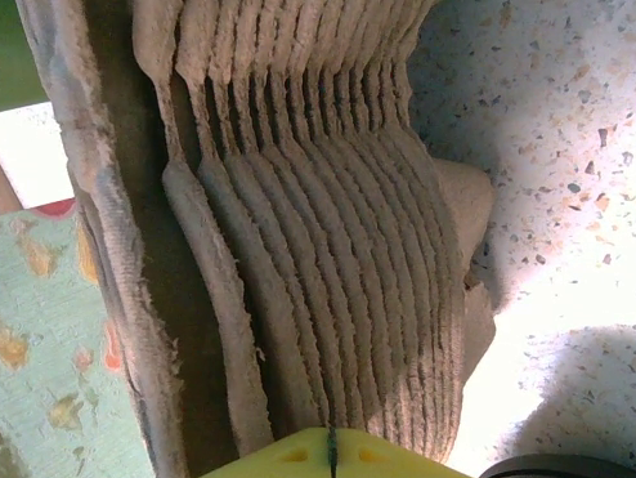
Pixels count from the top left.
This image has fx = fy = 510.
> Need depth of the spot at pixel (251, 430) from the camera. Use mm. Digits only.
86
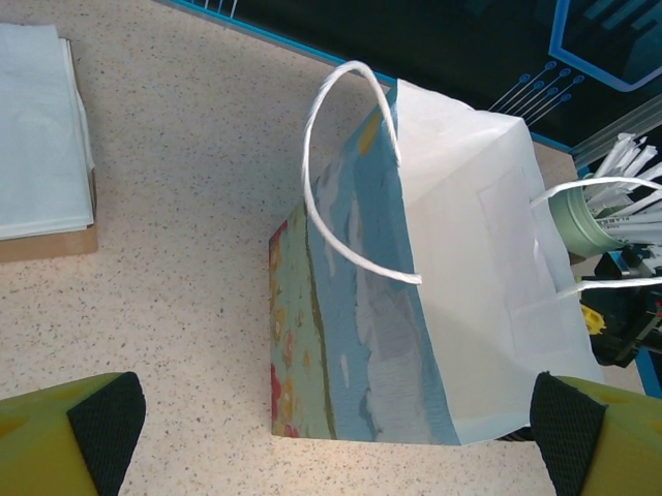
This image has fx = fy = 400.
> Need depth of the spot at pixel (86, 257) from the camera. Use mm. Digits only.
379
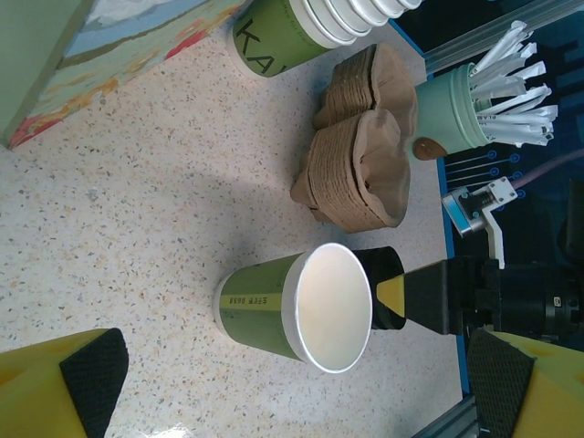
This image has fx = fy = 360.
> Need depth of the spot at pixel (151, 418) from the camera. Use mm. Digits only.
250
